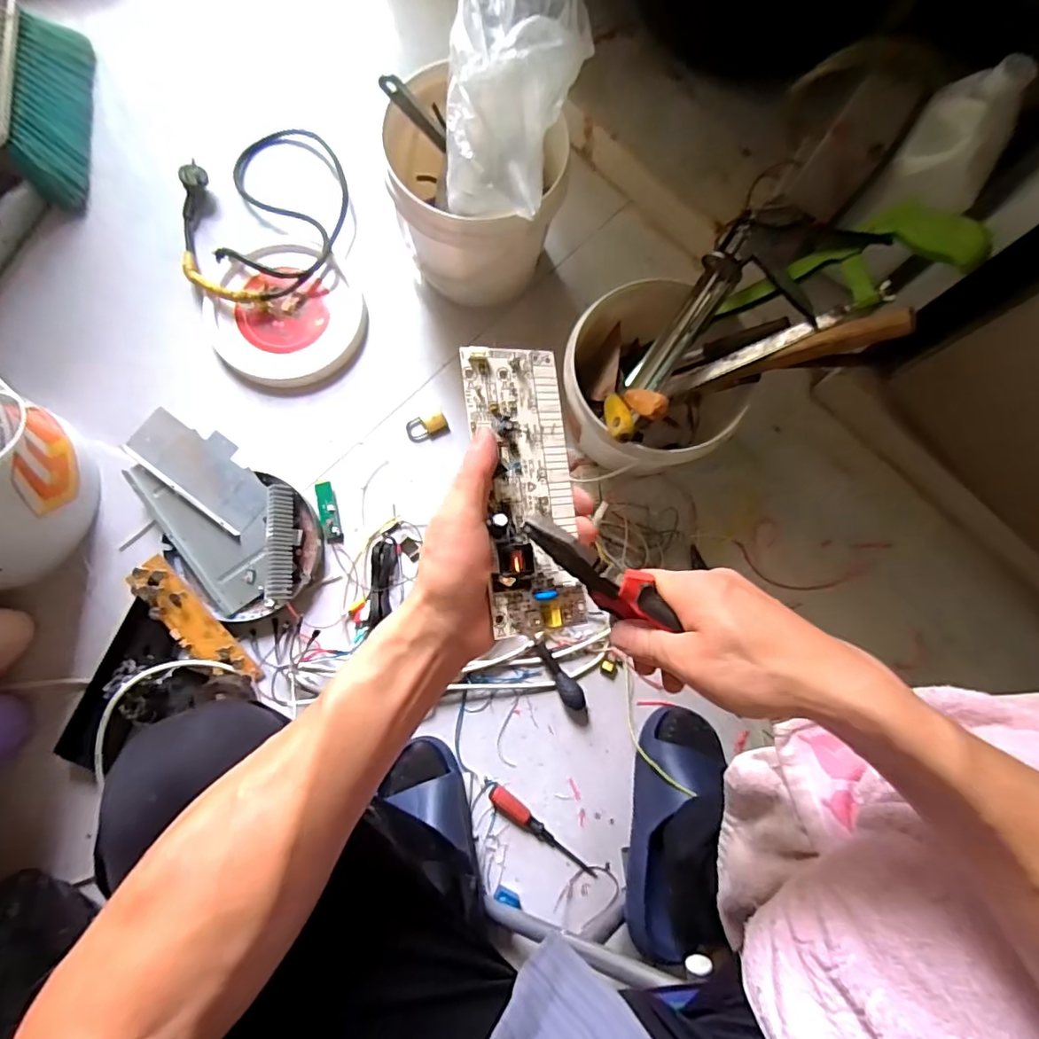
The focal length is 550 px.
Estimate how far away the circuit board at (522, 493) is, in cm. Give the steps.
Opposite edges: (501, 349), (540, 640)
True span across the view ≈ 19.4 cm
Apparent span = √((540 − 501)² + (640 − 349)²) = 294 px
Distance from the camera = focal length × true span / apparent span = 550 × 19.4 / 294 = 36.3 cm
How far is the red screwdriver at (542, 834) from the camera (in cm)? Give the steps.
Opposite edges: (489, 784), (595, 876)
True span across the view ≈ 18.3 cm
Apparent span = √((595 − 489)² + (876 − 784)²) = 140 px
Distance from the camera = focal length × true span / apparent span = 550 × 18.3 / 140 = 71.9 cm
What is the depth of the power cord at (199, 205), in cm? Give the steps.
Opposite edges: (268, 134), (268, 304)
True span across the view ≈ 25.9 cm
Apparent span = 304 − 134 = 170 px
Distance from the camera = focal length × true span / apparent span = 550 × 25.9 / 170 = 83.8 cm
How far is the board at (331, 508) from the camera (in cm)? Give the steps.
Opposite edges: (322, 481), (335, 543)
True span across the view ≈ 9.1 cm
Apparent span = √((335 − 322)² + (543 − 481)²) = 63 px
Distance from the camera = focal length × true span / apparent span = 550 × 9.1 / 63 = 79.4 cm
